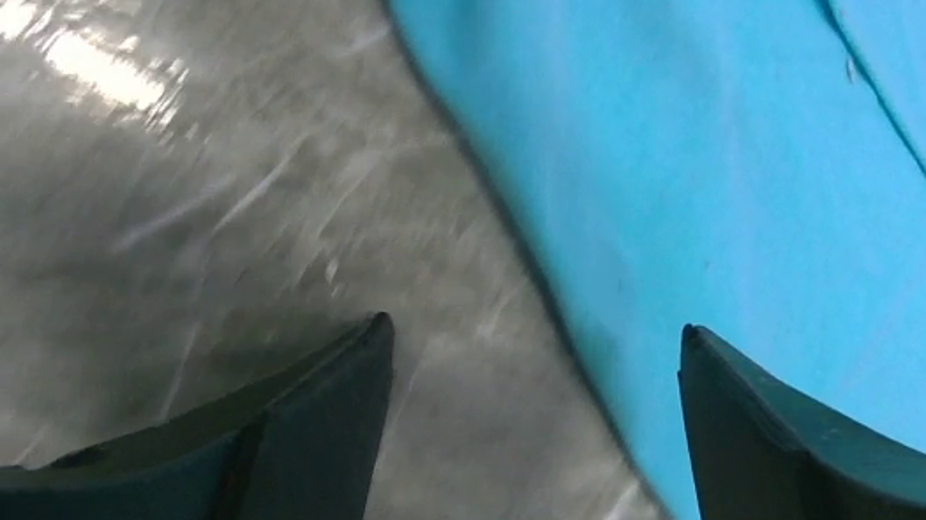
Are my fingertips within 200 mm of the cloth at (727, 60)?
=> yes
